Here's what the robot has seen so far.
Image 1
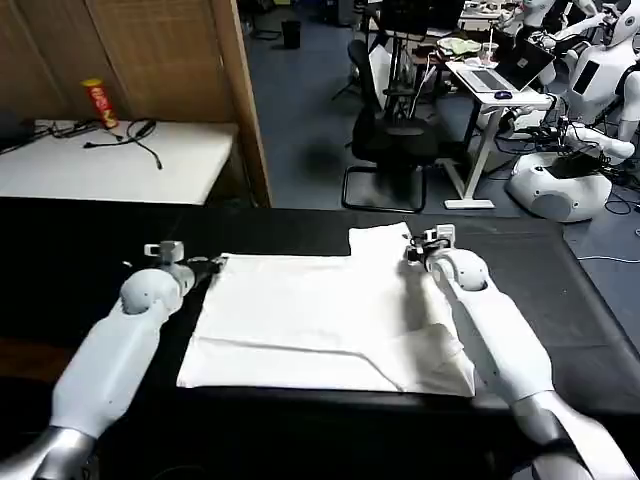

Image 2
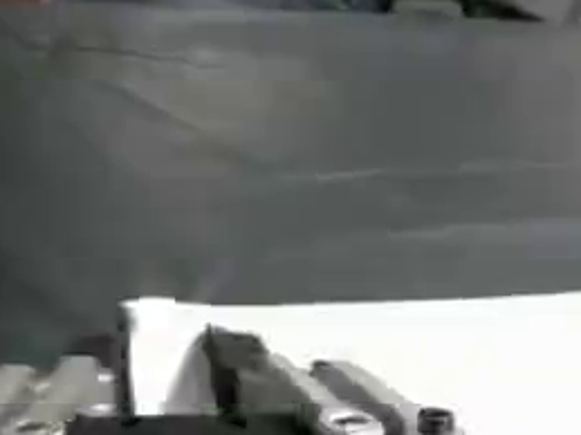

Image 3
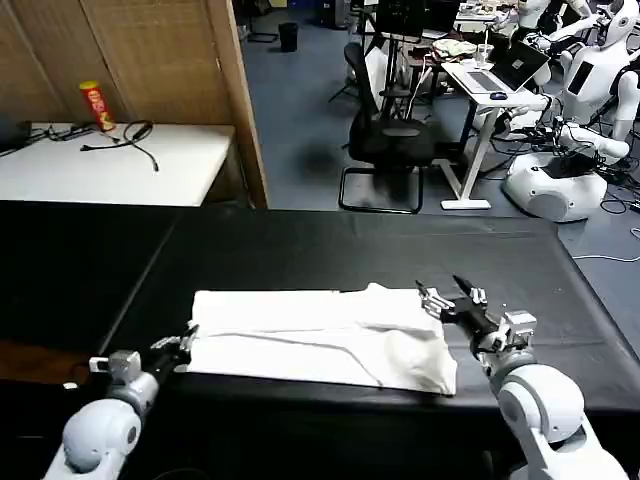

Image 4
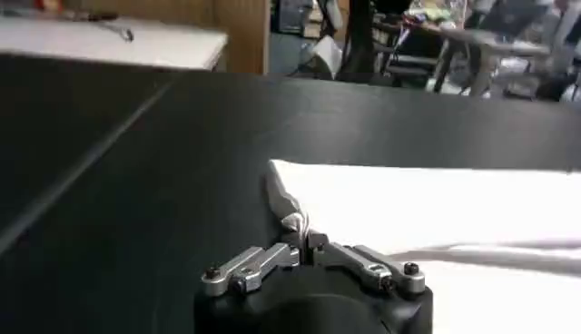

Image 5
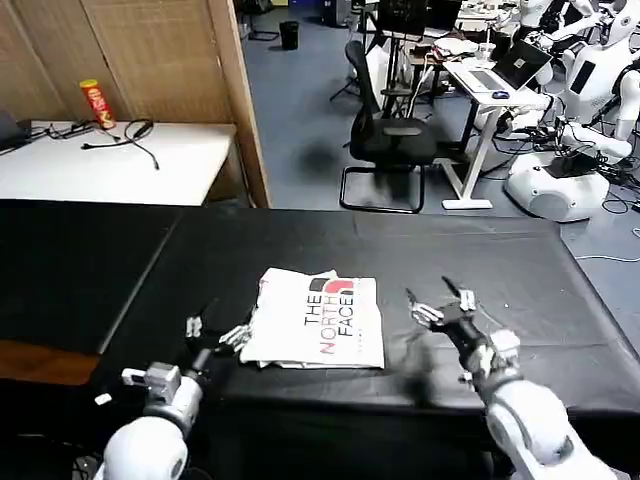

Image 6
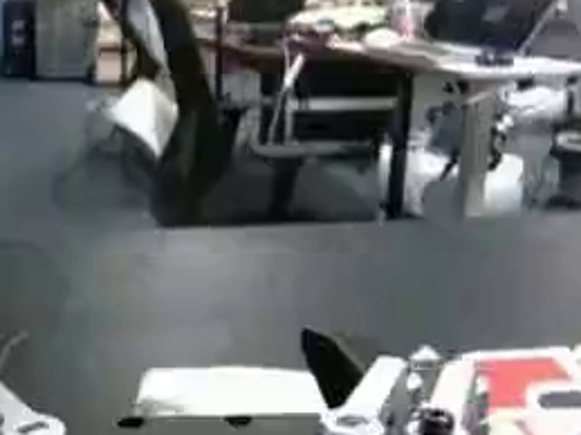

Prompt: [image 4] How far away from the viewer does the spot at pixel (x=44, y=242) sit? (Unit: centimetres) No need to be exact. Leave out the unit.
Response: 21

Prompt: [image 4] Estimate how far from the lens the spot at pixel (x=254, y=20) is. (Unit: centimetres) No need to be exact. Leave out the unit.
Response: 100

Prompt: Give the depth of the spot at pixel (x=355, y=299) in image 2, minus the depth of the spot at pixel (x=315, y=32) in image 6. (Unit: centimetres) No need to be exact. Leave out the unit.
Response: -216

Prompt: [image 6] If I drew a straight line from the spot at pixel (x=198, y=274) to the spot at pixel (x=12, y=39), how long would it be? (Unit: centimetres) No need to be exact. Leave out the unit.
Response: 642

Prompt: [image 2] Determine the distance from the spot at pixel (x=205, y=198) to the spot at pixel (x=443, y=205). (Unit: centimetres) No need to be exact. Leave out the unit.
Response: 9

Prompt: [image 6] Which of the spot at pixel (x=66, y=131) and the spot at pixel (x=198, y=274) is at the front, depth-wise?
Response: spot at pixel (x=198, y=274)

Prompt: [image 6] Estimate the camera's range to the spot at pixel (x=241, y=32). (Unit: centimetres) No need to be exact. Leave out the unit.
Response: 265

